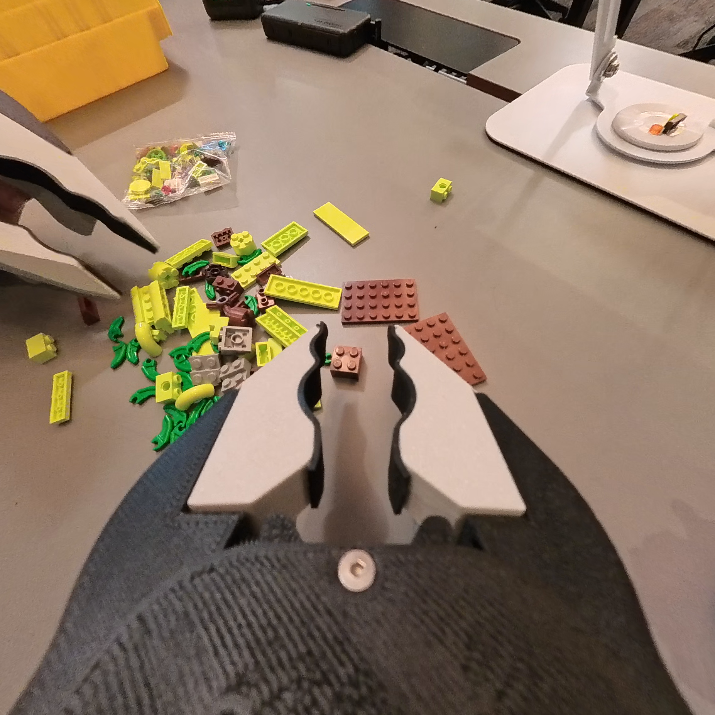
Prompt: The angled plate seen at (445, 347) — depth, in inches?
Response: The range from the camera to the angled plate seen at (445, 347) is 7.1 inches.

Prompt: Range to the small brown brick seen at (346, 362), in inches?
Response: In this image, the depth of the small brown brick seen at (346, 362) is roughly 6.9 inches.

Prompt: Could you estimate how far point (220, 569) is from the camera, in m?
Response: The range from the camera to point (220, 569) is 0.050 metres.

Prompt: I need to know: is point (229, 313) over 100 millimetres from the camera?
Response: Yep.

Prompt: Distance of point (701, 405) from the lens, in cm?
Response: Looking through the camera, point (701, 405) is about 15.9 centimetres away.

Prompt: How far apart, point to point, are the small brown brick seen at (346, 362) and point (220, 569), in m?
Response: A string stretched from the small brown brick seen at (346, 362) to point (220, 569) would measure 0.130 metres.

